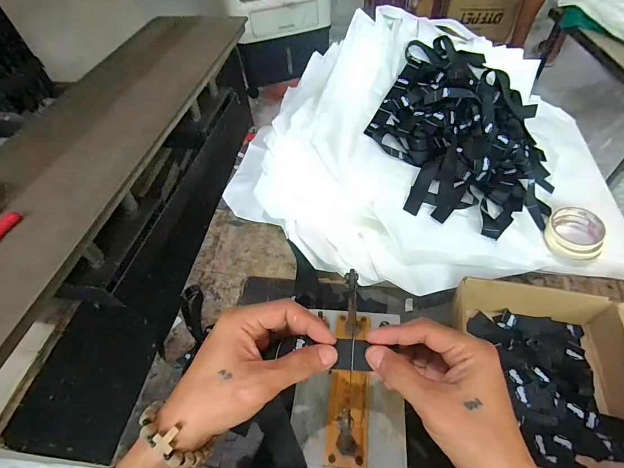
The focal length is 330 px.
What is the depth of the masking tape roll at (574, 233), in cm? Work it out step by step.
Endpoints: (543, 233), (606, 233)
Physical size ≈ 10.8 cm
Apparent size = 606 - 543 = 63 px
Depth = focal length * physical size / apparent size = 330 * 10.8 / 63 = 56.6 cm
